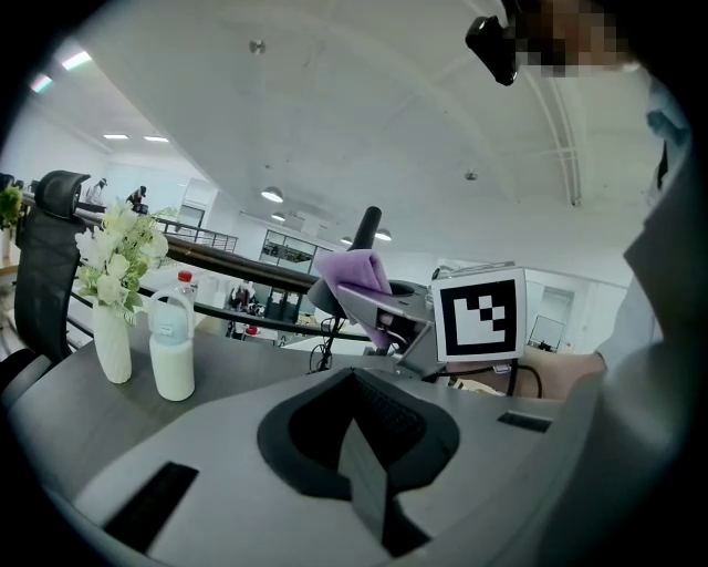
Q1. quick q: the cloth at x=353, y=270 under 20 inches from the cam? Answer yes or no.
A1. Yes.

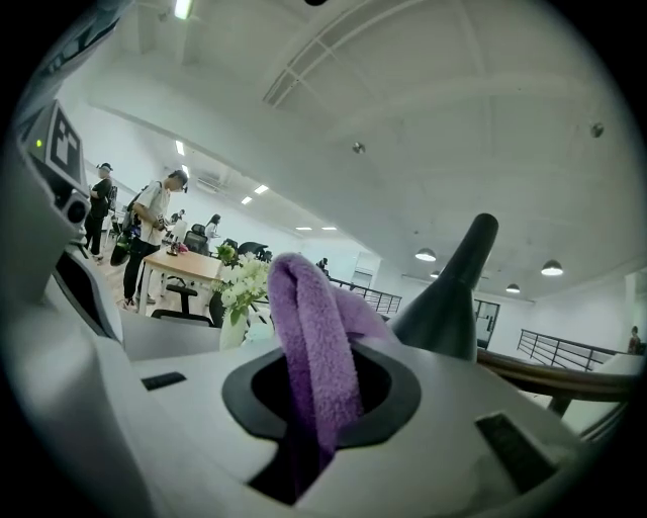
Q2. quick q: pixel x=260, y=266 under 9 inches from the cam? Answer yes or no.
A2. No.

